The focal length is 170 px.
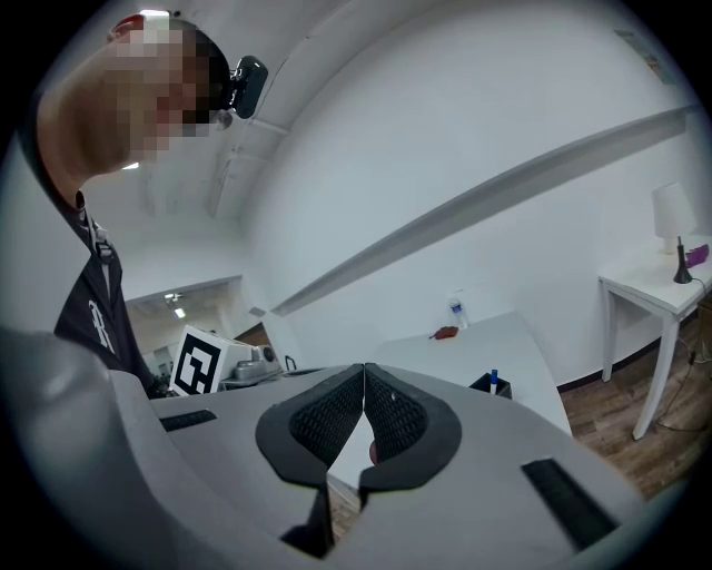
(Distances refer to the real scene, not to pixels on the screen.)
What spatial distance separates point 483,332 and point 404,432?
0.87m

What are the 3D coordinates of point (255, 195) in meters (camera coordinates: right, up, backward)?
(-1.142, 0.963, -1.578)

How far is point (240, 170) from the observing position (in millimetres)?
1282

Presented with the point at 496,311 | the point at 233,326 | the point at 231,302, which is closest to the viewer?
the point at 496,311

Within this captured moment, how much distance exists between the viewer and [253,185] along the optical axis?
155.4 cm

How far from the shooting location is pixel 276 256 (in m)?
1.50

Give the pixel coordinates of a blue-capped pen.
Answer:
(494,381)

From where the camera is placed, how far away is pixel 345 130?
0.83m

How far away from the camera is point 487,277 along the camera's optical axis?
722 millimetres

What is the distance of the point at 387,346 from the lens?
3.557ft

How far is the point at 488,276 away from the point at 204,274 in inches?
96.38

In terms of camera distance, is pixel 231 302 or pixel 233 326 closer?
pixel 231 302

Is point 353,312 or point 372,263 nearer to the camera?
point 372,263

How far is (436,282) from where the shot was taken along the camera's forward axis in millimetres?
880

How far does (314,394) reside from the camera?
0.07 metres

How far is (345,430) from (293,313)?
1854 millimetres

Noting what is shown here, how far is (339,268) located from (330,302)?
34.1cm

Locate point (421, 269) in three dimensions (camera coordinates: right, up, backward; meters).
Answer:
(0.355, 0.068, -0.913)
